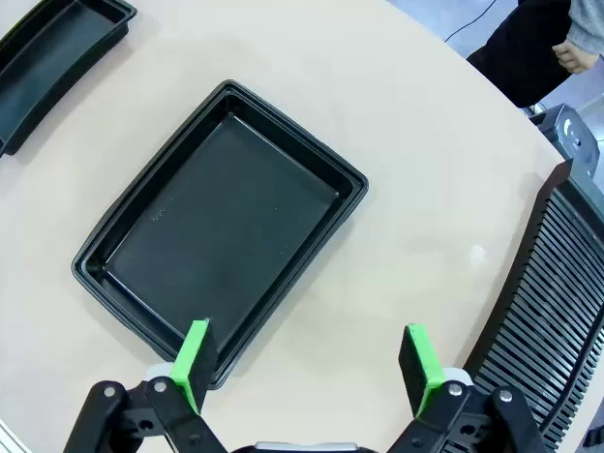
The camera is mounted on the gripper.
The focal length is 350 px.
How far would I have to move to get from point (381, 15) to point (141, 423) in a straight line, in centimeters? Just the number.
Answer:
40.3
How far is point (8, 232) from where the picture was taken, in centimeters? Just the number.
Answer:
22.9
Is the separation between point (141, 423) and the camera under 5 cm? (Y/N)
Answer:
N
